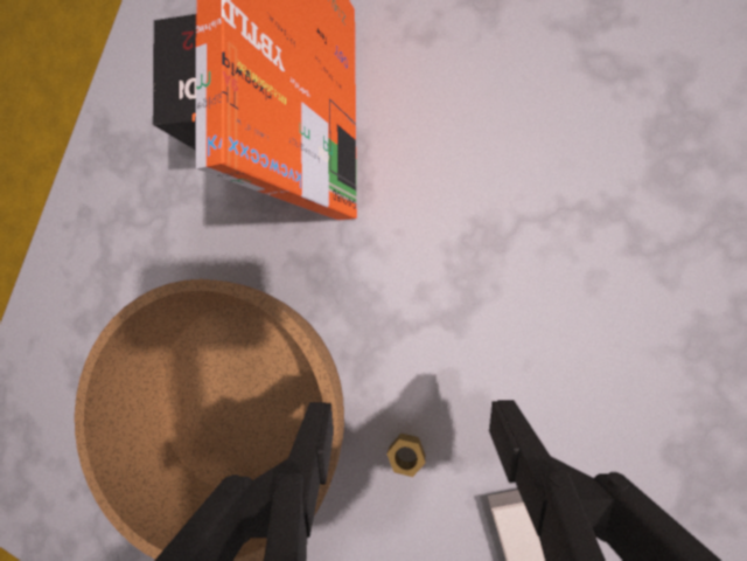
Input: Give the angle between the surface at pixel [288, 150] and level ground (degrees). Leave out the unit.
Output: 76
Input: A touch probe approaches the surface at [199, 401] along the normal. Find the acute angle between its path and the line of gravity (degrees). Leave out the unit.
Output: 0
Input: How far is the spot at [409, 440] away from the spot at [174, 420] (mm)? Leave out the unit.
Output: 124
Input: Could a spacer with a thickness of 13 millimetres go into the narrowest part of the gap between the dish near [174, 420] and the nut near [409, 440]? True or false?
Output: True
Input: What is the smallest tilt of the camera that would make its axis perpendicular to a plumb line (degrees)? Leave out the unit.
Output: 80
